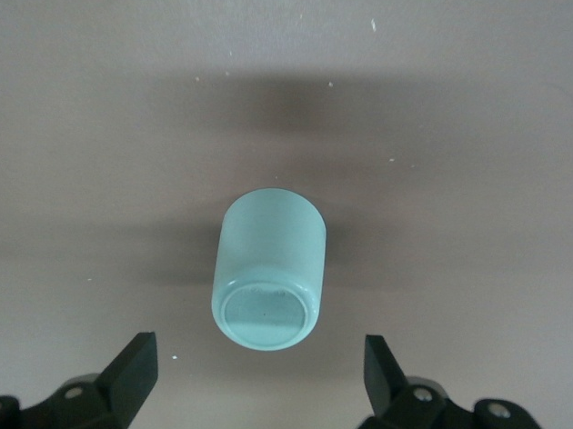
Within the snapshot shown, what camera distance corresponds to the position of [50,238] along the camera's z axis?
260 millimetres

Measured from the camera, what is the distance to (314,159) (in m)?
0.23

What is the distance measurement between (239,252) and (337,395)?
0.22m

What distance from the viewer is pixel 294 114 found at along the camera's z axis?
0.22m

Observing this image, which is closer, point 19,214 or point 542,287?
point 19,214

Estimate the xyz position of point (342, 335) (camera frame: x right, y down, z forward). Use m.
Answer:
(0.048, 0.103, 0.298)

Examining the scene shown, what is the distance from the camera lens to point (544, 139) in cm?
22.1

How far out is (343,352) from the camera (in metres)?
0.31

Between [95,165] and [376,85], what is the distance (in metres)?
0.19

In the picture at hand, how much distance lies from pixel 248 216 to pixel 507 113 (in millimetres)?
172

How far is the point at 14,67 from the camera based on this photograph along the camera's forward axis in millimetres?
208

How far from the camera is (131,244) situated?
0.857 feet

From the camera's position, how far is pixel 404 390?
0.354 feet

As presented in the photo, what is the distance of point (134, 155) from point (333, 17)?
0.489 feet

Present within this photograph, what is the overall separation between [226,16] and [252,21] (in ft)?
0.05

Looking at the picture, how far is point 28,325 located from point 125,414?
24.5 cm

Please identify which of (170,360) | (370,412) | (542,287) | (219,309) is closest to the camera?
(219,309)

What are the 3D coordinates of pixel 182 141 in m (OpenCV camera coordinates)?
(-0.067, -0.047, 0.226)

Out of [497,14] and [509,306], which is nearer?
[497,14]

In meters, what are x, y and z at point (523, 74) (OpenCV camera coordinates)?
(0.139, -0.082, 0.204)

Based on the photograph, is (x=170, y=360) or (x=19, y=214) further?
(x=170, y=360)

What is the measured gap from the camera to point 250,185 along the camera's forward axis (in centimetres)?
23.9

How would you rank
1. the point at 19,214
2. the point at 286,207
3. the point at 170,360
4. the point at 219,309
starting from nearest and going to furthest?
the point at 219,309
the point at 286,207
the point at 19,214
the point at 170,360
